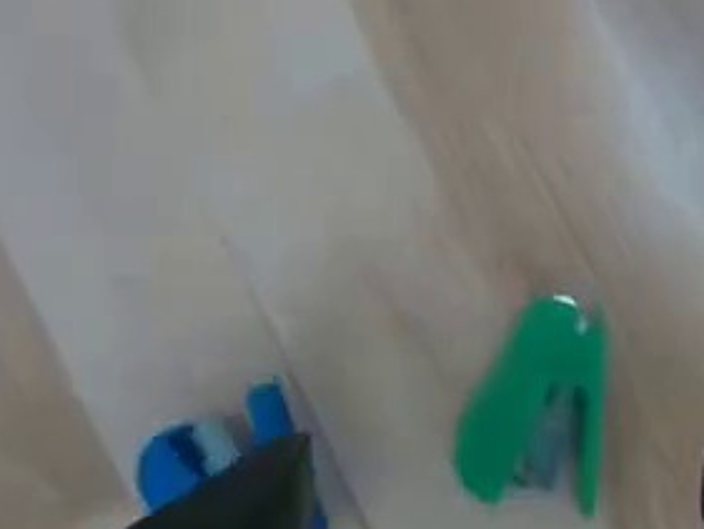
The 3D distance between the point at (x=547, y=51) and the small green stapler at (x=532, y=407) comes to 7 cm.
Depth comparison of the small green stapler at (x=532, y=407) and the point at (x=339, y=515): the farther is the point at (x=339, y=515).
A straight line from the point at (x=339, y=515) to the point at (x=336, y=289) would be 5 cm long.
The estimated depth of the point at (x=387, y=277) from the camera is 16 cm.
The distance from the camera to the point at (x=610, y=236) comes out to 15 cm.
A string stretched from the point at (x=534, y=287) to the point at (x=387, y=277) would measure 3 cm.
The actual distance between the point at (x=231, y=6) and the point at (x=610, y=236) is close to 9 cm.
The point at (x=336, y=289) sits 16 cm from the camera.
